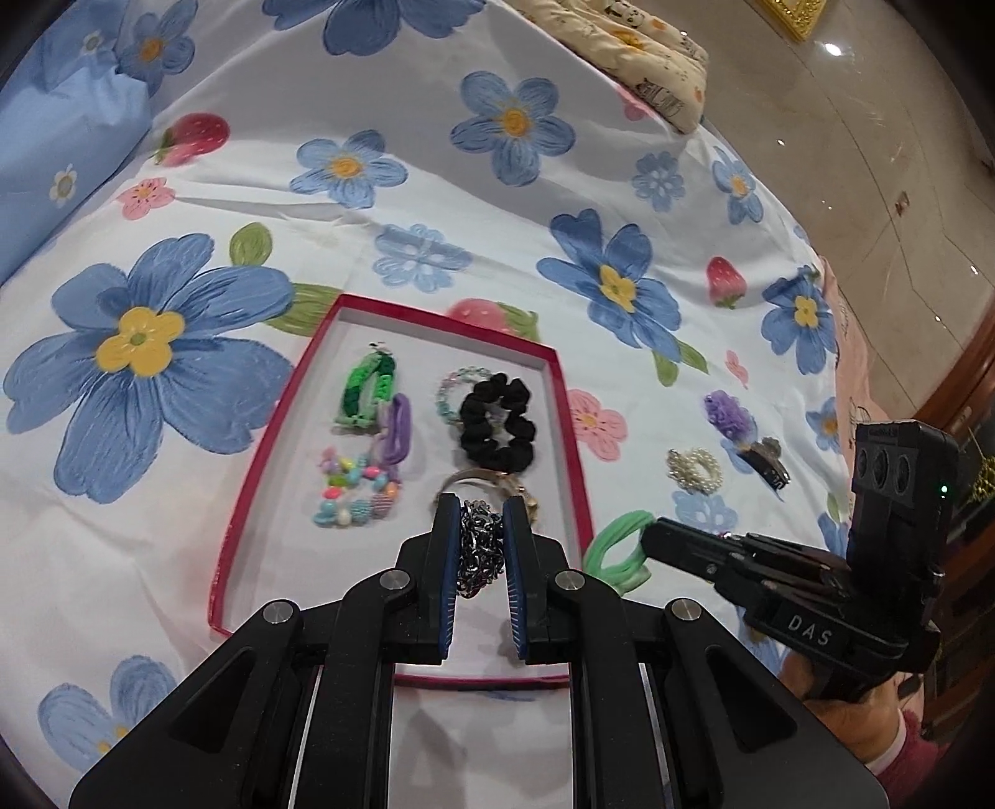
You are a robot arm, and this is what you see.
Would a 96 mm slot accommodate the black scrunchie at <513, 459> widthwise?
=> yes
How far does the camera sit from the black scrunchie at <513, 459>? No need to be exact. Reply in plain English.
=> In camera coordinates, the black scrunchie at <513, 459> has a depth of 273 mm.
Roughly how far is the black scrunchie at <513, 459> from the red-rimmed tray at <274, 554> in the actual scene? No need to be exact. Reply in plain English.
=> The vector from the black scrunchie at <513, 459> to the red-rimmed tray at <274, 554> has a length of 172 mm.
